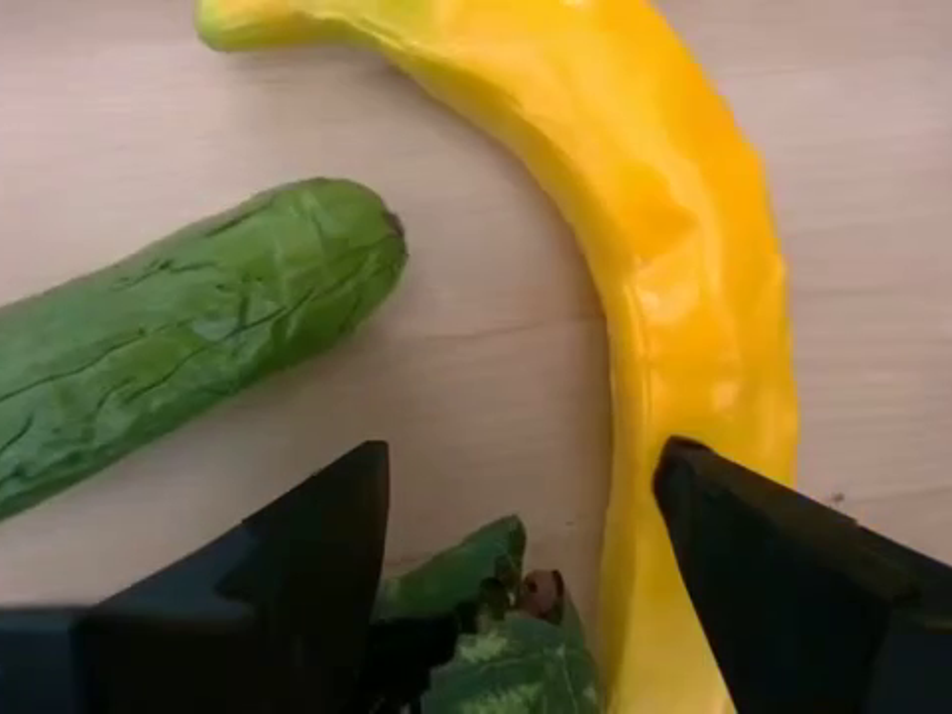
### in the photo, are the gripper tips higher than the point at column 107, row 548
Yes.

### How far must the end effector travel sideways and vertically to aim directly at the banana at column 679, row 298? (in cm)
Right 2.5 centimetres / up 2.6 centimetres.

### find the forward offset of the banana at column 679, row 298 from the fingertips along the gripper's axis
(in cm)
Roughly 1.1 centimetres.

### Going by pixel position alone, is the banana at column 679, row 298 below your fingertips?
No.

